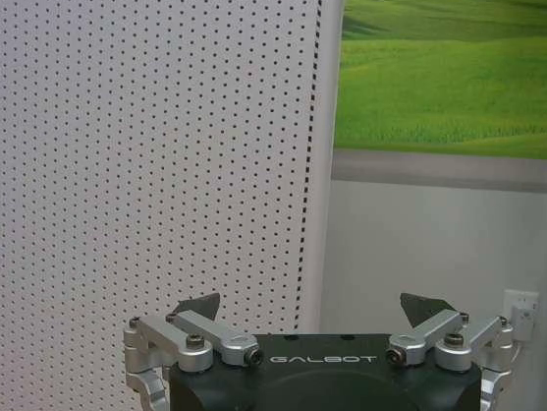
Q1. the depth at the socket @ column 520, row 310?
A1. roughly 93.4 centimeters

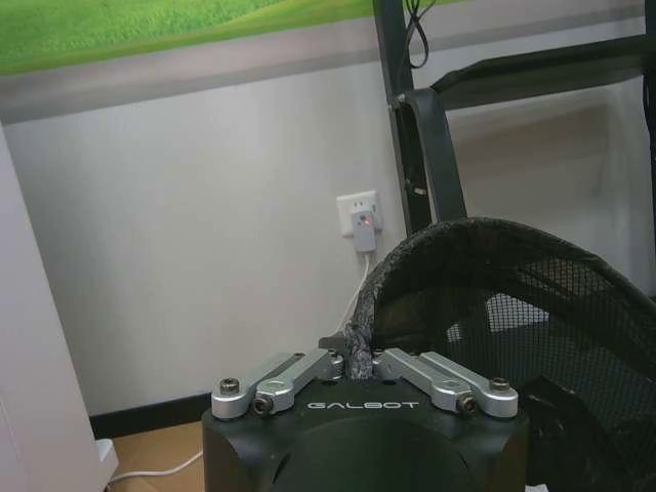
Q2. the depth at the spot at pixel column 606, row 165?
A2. roughly 87.1 centimeters

